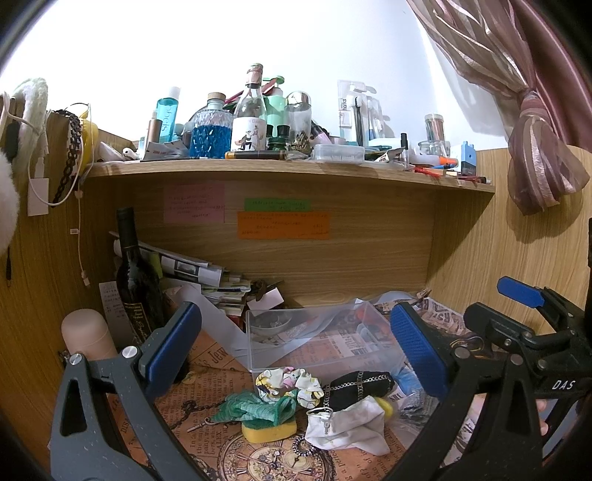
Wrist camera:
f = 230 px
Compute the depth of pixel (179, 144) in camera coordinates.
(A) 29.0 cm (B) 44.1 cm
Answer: (A)
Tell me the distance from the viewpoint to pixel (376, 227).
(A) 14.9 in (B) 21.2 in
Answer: (B)
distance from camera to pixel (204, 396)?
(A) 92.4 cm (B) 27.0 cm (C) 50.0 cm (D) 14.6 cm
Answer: (B)
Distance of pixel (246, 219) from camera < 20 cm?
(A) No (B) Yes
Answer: (A)
